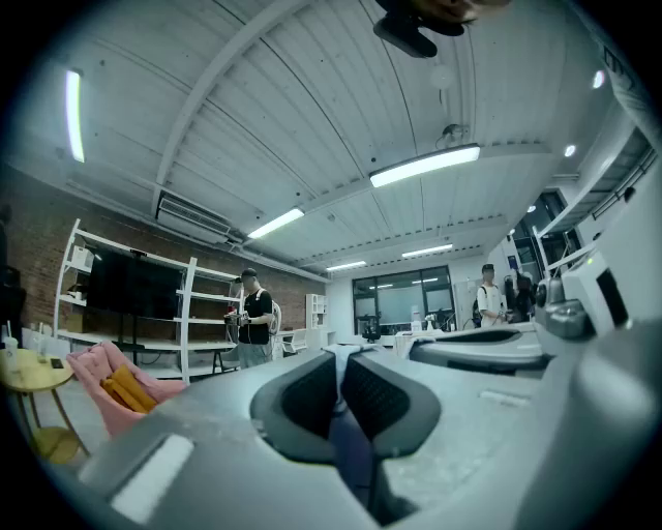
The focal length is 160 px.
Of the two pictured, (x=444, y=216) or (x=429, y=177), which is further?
(x=444, y=216)

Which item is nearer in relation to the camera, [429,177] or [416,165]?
[416,165]

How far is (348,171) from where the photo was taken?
1570 millimetres

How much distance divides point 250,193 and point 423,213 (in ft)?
8.48

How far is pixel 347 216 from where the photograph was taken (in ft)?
7.82

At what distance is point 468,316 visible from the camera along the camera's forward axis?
112.70 inches

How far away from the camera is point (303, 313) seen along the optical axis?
4201 millimetres

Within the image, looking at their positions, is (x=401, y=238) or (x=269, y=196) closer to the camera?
(x=269, y=196)

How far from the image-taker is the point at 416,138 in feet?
3.67

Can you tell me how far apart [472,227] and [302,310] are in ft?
14.37

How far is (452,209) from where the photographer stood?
2.07 meters

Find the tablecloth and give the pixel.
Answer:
(350, 454)

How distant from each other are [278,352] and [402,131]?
3826 mm

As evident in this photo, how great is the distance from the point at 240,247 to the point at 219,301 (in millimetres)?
1052

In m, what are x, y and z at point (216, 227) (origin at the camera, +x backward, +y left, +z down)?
(-2.037, 1.787, -0.605)

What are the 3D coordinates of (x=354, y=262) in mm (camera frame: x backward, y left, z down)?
(-3539, -501, -90)

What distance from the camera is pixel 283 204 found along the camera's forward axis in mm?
2037

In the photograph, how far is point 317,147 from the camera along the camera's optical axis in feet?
4.21
